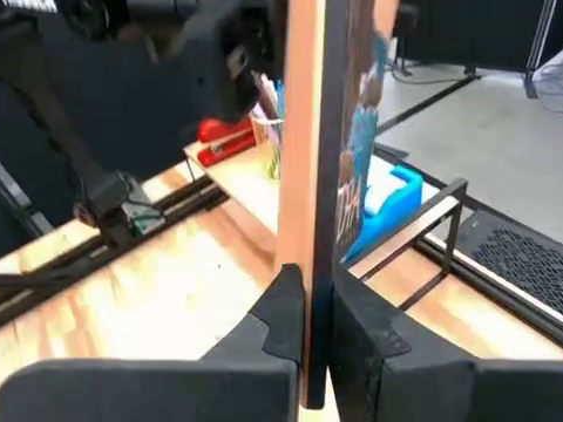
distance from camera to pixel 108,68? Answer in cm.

I'd say 135.2 cm.

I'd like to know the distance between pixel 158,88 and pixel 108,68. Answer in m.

I get 0.199 m.

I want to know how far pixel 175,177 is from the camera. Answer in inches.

Its depth is about 34.1 in.

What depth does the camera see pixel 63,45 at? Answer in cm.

I'd estimate 122.6 cm.

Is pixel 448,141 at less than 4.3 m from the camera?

yes

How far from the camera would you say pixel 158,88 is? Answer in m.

Roughly 1.492 m from the viewpoint.

